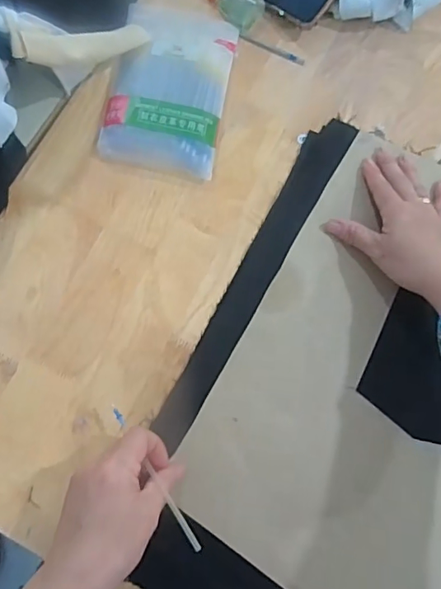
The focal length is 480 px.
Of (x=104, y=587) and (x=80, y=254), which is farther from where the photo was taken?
(x=80, y=254)

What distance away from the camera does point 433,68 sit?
521mm

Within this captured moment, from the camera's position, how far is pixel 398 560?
0.411 metres

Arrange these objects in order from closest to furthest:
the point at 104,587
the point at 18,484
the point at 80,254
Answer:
the point at 104,587 → the point at 18,484 → the point at 80,254

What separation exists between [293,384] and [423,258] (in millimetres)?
149

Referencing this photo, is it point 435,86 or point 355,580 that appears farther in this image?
point 435,86

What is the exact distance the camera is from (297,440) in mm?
419

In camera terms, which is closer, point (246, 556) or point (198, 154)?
point (246, 556)

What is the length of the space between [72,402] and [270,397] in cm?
17.1

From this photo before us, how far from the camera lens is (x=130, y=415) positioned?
415 mm

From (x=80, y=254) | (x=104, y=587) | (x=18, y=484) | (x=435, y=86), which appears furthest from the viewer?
(x=435, y=86)

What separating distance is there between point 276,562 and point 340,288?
0.236m

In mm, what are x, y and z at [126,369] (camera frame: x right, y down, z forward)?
(-84, 67, 421)

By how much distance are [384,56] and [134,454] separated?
1.542ft

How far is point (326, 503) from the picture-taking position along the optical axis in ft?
1.355

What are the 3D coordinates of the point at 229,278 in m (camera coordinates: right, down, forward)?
(0.007, -0.015, 0.448)

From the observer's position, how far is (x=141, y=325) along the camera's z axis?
43.0cm

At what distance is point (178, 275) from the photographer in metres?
0.443

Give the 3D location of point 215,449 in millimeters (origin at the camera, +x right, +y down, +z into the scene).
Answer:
(-5, 132, 413)

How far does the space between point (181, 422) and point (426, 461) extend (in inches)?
8.26

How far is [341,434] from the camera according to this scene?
42.5cm

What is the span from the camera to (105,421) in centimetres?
41.1

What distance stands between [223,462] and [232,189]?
9.86 inches
